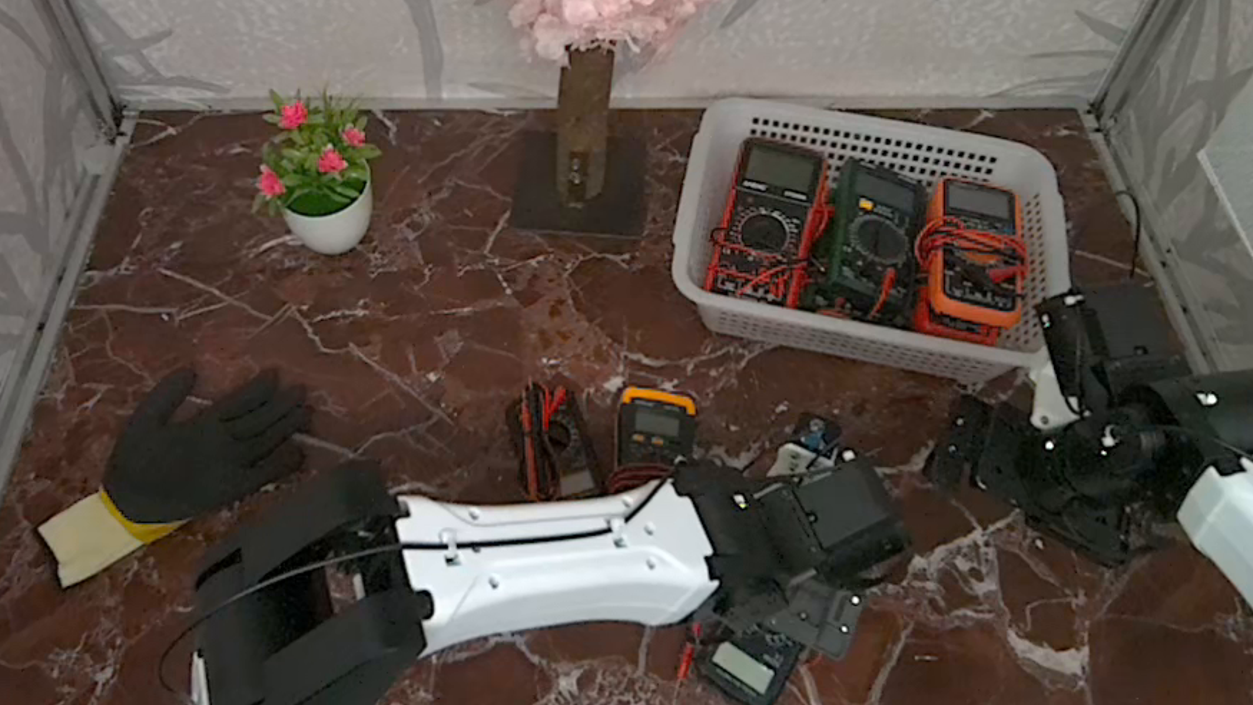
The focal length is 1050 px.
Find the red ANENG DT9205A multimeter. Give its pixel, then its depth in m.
(769, 241), 1.001 m
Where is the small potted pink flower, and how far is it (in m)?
(320, 154), 1.008 m
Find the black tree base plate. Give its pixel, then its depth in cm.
(622, 201), 115.5 cm
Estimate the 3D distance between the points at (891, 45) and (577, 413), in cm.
58.6
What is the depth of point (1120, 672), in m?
0.844
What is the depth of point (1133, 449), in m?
0.559
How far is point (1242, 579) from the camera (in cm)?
51.4
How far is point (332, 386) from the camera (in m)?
1.009
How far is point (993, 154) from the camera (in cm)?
106.3
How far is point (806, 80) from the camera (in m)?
1.246
